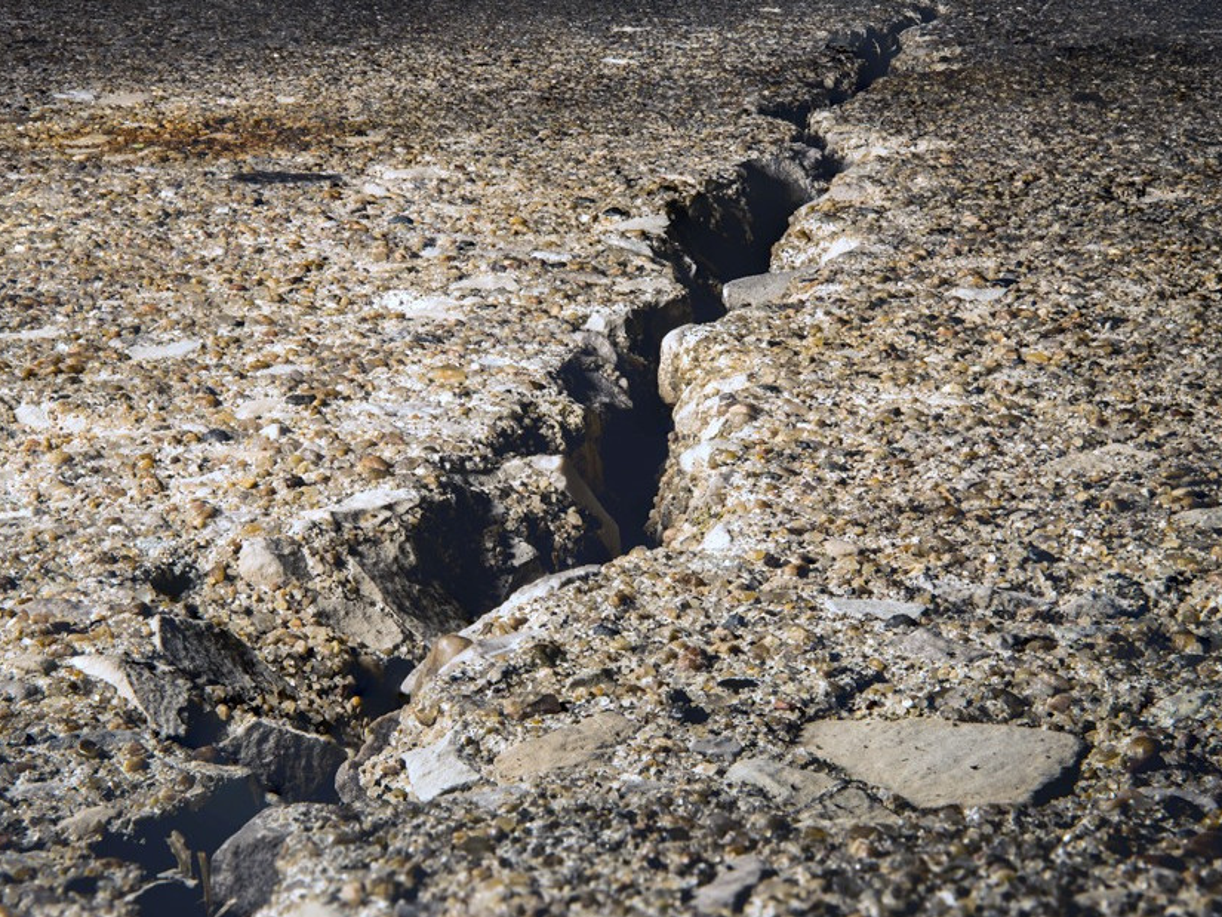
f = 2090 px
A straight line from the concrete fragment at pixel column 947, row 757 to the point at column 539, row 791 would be 9.1 centimetres long.
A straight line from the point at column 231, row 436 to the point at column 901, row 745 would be 23.5 centimetres long.
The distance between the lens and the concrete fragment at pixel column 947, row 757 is 46.1 centimetres.
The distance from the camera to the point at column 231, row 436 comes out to 61.3 centimetres.
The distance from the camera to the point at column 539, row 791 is 45.8 centimetres.
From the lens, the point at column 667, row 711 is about 48.2 centimetres away.
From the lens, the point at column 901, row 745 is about 46.7 centimetres away.
